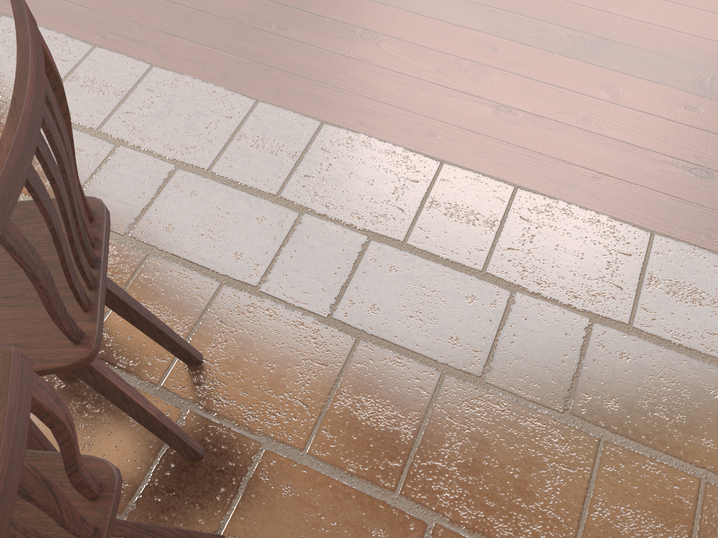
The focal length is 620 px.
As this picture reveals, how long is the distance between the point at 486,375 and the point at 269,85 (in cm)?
152

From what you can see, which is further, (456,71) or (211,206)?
(456,71)

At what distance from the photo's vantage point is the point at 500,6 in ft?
9.51

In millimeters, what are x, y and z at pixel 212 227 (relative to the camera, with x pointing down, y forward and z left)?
(-153, 2288, 538)

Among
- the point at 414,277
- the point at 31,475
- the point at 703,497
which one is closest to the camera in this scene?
the point at 31,475

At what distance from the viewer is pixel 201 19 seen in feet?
9.35

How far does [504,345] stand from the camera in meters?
2.06

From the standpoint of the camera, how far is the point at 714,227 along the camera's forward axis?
7.52 feet

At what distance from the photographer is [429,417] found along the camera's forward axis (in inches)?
76.4

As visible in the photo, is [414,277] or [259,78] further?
[259,78]

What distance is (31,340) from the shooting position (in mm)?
1144

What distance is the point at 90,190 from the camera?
2.37 meters

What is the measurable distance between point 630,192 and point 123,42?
2247mm

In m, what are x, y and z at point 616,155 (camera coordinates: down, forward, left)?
(-0.45, 2.46, -1.02)

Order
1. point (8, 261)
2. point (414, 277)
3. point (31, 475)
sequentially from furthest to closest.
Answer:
point (414, 277) → point (8, 261) → point (31, 475)

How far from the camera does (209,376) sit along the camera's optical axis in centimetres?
200

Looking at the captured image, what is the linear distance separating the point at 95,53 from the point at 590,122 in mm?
2145

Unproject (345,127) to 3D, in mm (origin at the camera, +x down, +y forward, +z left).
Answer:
(-575, 2529, 56)

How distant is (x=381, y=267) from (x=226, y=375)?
648mm

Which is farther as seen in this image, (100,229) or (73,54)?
(73,54)

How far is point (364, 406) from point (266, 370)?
338mm

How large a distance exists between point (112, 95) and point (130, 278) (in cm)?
91

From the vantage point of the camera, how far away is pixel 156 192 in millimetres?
2366
